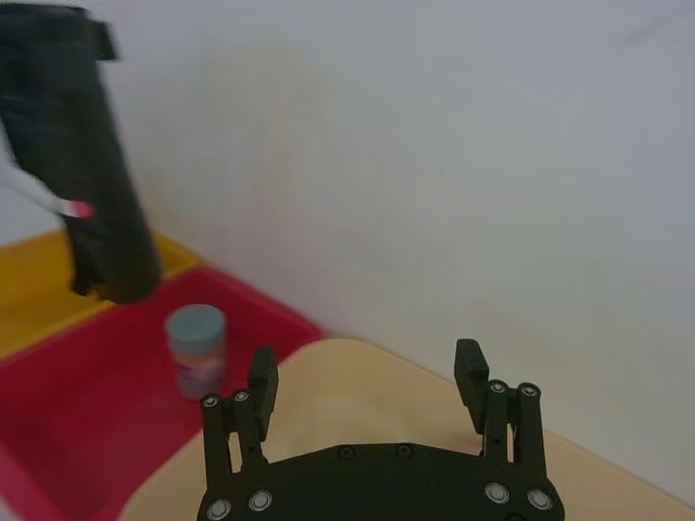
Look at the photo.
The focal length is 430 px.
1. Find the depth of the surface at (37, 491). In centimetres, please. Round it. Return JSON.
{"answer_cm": 26}
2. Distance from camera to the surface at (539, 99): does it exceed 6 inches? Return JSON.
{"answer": true}
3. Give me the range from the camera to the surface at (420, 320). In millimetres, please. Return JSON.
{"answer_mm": 364}
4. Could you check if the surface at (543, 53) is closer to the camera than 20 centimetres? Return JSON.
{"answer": false}
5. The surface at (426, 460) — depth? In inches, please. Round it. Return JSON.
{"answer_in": 4}
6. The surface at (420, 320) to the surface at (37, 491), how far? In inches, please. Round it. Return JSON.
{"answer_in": 11}
